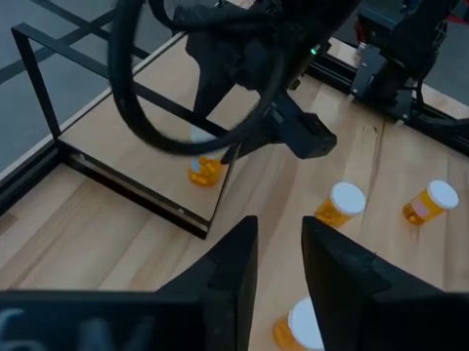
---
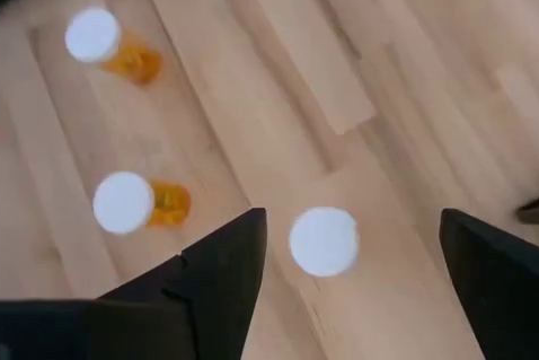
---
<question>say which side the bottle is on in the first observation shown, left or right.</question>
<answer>Right.</answer>
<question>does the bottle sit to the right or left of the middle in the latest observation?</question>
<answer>Left.</answer>
